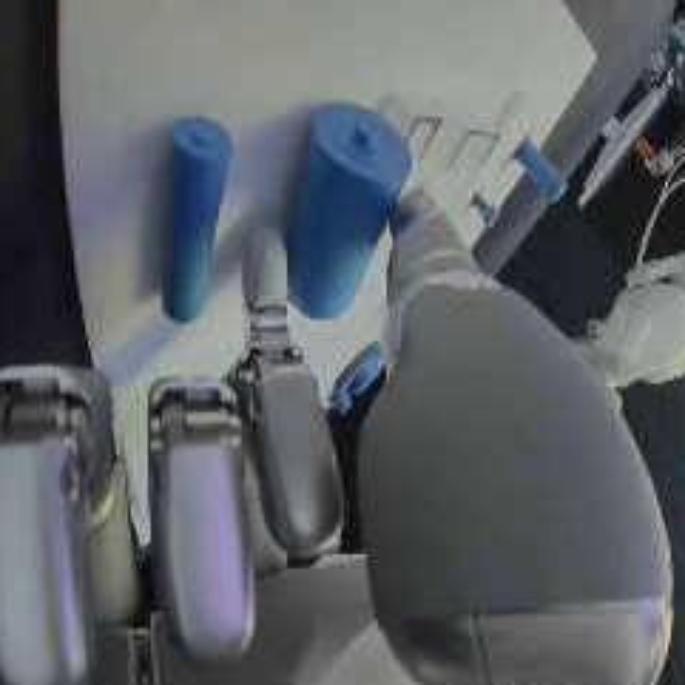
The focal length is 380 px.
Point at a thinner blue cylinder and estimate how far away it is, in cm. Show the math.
Position in the image: (191, 211)
Edge pixels: (191, 320), (201, 121)
Apparent size = √((201 − 191)² + (320 − 121)²) = 199 px
Real size ≈ 4.9 cm
Distance from the camera = focal length × real size ÷ apparent size = 380 × 4.9 ÷ 199 = 9.4 cm
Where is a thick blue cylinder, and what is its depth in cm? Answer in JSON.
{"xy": [353, 206], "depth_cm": 11.5}
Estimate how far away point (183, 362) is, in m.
0.158
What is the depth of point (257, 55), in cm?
8.7
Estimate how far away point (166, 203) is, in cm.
9.8
